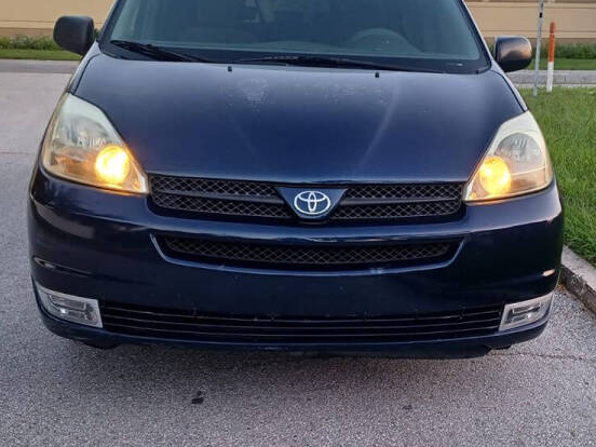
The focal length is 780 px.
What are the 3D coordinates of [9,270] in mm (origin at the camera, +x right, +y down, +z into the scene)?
(-1652, 271, 4549)

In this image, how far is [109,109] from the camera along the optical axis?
2.89 m

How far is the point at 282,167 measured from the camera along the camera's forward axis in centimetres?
260

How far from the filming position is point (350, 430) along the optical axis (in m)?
2.74

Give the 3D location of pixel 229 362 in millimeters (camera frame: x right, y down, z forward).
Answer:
(-282, 573, 3230)

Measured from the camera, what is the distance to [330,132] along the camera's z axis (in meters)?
2.76

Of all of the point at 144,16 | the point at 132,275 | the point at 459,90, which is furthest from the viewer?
the point at 144,16

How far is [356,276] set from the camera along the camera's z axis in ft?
8.31

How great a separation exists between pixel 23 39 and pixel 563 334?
1411 inches

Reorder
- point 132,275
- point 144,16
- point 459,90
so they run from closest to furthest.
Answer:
point 132,275 → point 459,90 → point 144,16

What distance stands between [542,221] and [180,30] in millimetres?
1936

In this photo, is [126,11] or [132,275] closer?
[132,275]

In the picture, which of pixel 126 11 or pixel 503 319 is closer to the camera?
pixel 503 319

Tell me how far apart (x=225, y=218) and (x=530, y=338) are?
1220 millimetres

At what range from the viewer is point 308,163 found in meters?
2.62

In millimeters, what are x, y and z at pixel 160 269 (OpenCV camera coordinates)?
(-444, 149, 2548)

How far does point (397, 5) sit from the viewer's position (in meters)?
3.98

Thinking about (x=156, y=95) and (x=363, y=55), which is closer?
(x=156, y=95)

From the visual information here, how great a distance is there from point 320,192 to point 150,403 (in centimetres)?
104

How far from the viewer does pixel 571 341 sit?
11.7 ft

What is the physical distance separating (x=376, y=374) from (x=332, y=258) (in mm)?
839

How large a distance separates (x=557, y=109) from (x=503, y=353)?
25.9 ft

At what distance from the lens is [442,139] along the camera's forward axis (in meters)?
2.81
